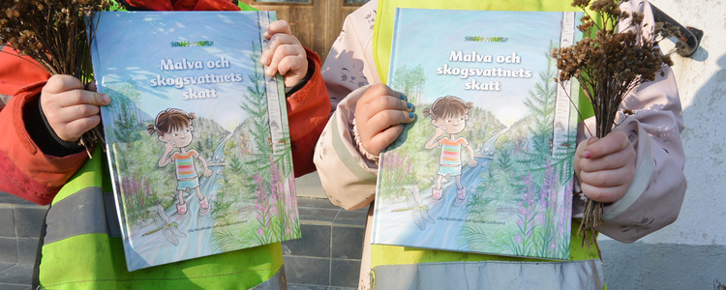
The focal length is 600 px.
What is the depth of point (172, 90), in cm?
71.2
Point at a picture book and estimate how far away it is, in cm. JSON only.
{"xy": [194, 133], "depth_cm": 71.8}
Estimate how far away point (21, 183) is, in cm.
70.2
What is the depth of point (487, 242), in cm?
69.4
